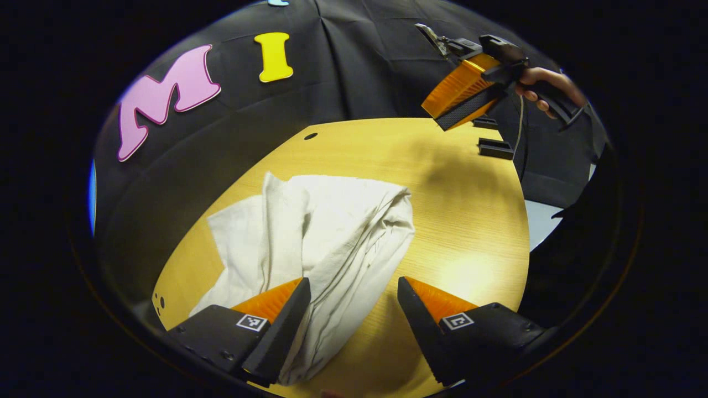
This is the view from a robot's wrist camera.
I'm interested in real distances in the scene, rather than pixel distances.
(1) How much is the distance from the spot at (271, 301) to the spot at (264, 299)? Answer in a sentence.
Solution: The actual distance between the spot at (271, 301) and the spot at (264, 299) is close to 0.6 cm.
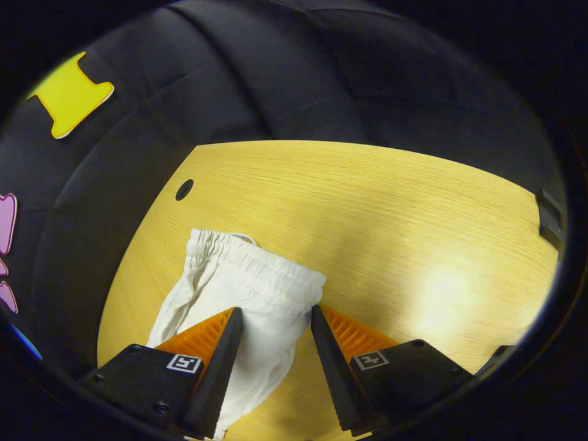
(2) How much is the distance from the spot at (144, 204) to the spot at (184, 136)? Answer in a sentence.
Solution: The actual distance between the spot at (144, 204) and the spot at (184, 136) is close to 22.3 cm.
